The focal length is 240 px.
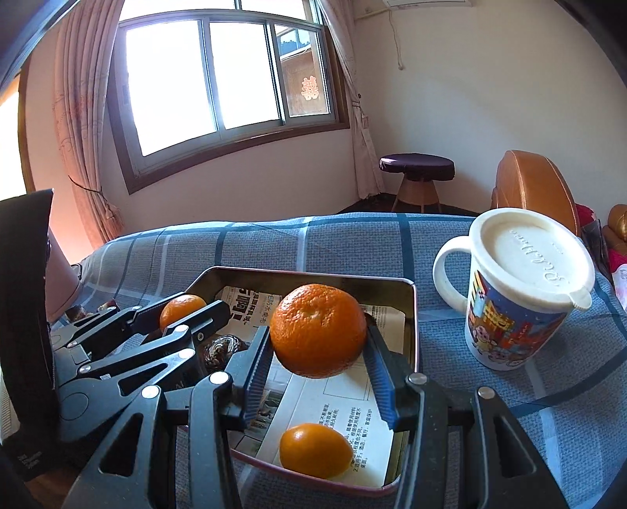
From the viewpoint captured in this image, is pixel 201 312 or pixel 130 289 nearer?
pixel 201 312

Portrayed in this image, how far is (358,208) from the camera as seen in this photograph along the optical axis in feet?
7.323

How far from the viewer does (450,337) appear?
17.9cm

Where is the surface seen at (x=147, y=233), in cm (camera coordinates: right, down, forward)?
(-28.6, -6.1, 33.2)

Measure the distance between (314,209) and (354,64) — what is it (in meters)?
1.435

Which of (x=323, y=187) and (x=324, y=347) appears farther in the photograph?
(x=323, y=187)

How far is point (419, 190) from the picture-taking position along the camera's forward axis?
1665 millimetres

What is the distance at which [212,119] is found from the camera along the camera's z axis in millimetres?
1147

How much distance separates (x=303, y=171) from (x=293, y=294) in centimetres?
177.0

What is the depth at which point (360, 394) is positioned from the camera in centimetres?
15.3

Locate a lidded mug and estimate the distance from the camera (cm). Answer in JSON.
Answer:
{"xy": [521, 289], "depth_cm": 9.0}

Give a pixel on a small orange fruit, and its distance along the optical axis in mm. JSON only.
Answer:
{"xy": [315, 450], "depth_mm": 99}

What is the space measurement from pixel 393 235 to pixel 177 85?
1492 mm

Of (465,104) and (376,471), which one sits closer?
(376,471)

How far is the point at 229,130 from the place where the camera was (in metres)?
1.232

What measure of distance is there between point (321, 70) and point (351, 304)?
230.0cm

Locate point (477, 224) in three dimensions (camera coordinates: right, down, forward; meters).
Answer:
(0.110, -0.031, 0.136)

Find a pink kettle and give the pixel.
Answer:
(59,289)

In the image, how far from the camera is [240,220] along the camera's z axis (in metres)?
1.445

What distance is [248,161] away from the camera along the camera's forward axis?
134.8 cm
